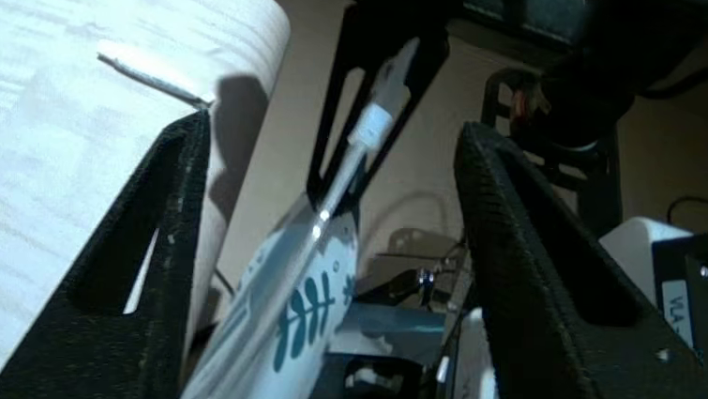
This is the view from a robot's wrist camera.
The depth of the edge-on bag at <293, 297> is 20.5cm.
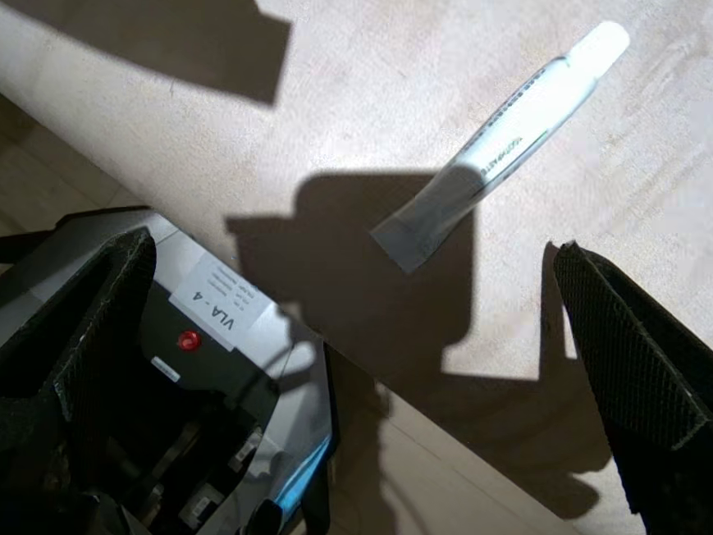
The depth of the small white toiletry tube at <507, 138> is 12.7cm.
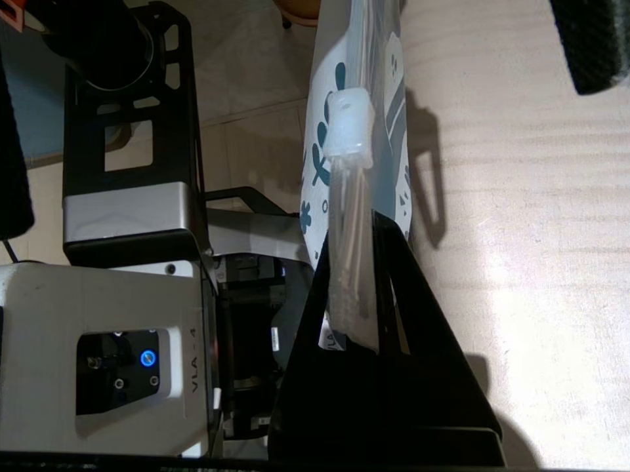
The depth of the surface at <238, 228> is 82.5cm.
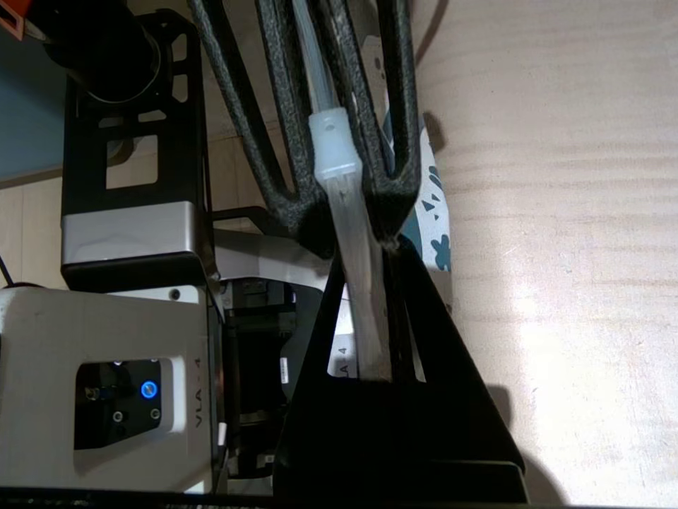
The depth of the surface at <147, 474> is 31.8cm.
